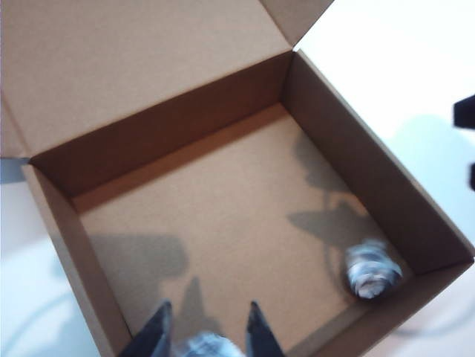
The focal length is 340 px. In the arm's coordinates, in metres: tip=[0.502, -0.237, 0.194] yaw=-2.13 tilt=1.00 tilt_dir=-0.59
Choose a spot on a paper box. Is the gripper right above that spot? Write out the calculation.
Paper box: pixel (205, 176)
Spot straight below the gripper: (215, 340)
Error right in the image ≈ -0.016 m
Error up in the image ≈ 0.120 m
Image right, in the arm's axes = (cos(yaw), sin(yaw)) = (cos(-2.13), sin(-2.13)) = (-0.531, -0.848)
Image up, in the arm's axes = (-sin(yaw), cos(yaw)) = (0.848, -0.531)
Move = error right * image right + error up * image up = -0.016 * (-0.531, -0.848) + 0.120 * (0.848, -0.531) = (0.110, -0.050) m
Target = tip + move = (0.502, -0.237) + (0.110, -0.050) = (0.612, -0.287) m
Distance to move = sqrt(0.110^2 + (-0.050)^2) = 0.121 m
Lined up (within 0.02 m)? 0.121 >= 0.02, so no
